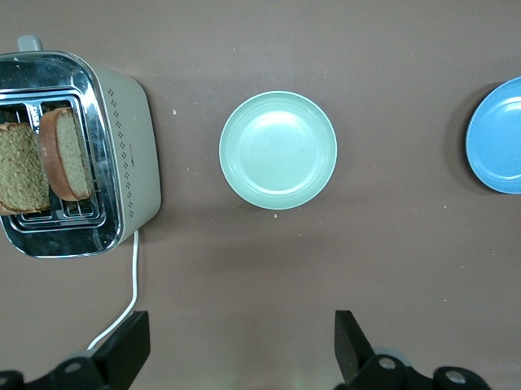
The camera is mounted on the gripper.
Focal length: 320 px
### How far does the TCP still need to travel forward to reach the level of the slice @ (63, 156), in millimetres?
180 mm

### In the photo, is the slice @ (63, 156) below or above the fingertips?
above

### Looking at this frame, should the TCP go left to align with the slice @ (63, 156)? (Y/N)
Y

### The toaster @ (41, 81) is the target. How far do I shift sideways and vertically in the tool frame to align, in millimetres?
241 mm left / 177 mm up

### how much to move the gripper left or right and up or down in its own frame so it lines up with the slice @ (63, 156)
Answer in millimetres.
204 mm left / 92 mm up

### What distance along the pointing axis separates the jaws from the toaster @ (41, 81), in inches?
8.0 in

